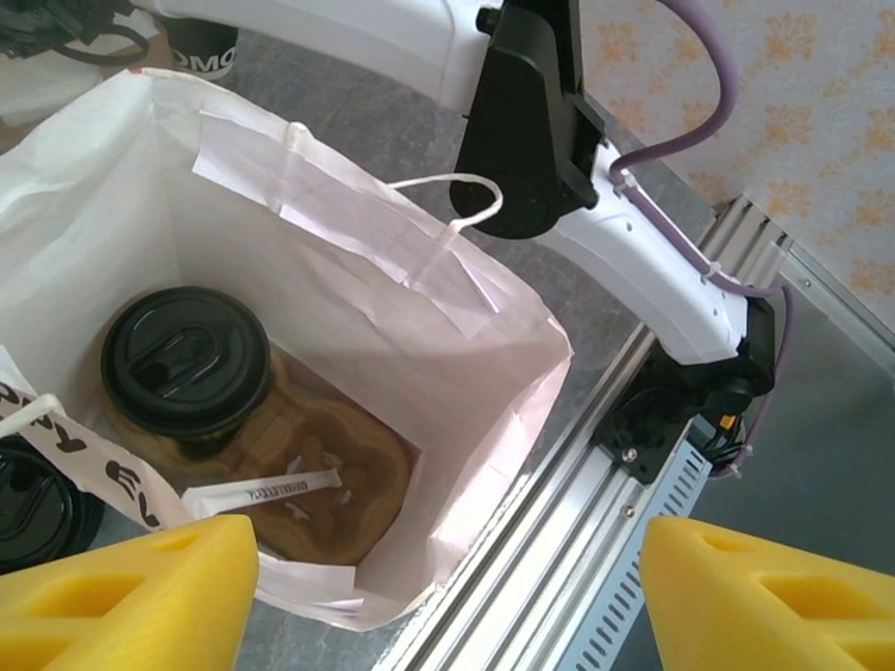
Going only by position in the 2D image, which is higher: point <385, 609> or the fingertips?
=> In the 2D image, the fingertips appear higher than point <385, 609>.
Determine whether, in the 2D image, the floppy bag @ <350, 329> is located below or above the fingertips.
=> In the 2D image, the floppy bag @ <350, 329> is above the fingertips.
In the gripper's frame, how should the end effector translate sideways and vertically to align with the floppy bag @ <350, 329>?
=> It's 5.8 cm left and 6.5 cm down.
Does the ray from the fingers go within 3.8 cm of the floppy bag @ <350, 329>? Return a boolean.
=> False
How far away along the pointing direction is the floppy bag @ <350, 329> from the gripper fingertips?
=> Something like 22.3 cm.
